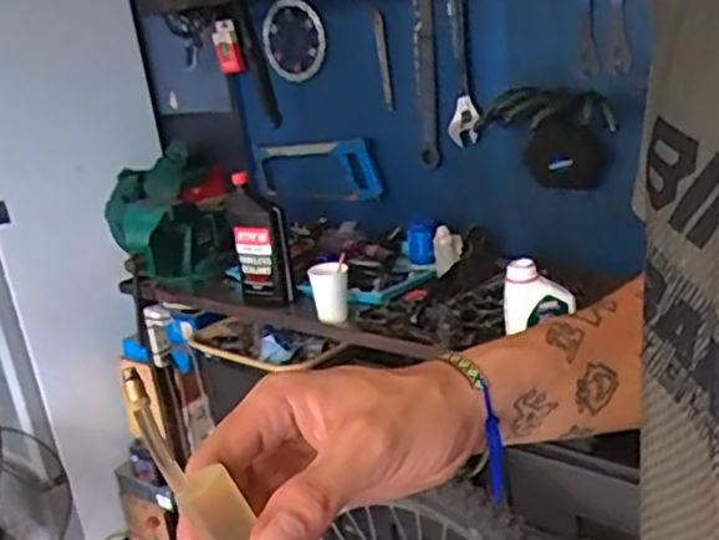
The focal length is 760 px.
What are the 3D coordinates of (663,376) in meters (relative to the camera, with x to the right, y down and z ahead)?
(0.118, 0.041, 0.293)

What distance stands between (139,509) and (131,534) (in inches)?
9.44

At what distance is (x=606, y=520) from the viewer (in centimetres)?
108.1

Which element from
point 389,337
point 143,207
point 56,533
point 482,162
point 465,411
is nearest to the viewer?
point 465,411

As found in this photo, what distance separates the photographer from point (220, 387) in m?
1.632

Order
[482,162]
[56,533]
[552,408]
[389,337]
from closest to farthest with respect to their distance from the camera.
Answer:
1. [552,408]
2. [389,337]
3. [482,162]
4. [56,533]

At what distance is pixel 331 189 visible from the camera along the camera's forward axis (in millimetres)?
1801

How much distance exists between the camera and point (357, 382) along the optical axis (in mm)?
336

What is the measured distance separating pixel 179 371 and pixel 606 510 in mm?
1187

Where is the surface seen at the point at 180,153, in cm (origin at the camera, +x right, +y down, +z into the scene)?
(-48.8, -31.8, 207.3)

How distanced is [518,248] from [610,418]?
104.0 cm

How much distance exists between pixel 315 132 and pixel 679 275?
1646mm

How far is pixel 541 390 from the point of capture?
1.227 feet

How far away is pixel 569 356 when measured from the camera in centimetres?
38.3

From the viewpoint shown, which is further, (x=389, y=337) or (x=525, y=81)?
(x=525, y=81)

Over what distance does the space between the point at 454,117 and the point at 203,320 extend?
908 mm

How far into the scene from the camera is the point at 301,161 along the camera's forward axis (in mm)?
1886

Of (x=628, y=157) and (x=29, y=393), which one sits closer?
(x=628, y=157)

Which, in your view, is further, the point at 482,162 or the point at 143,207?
the point at 143,207

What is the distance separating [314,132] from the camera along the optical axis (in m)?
1.871

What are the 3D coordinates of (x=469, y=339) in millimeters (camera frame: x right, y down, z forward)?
(169, 106, 1162)

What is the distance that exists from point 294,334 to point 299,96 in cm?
59.5

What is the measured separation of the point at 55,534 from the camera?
2024mm
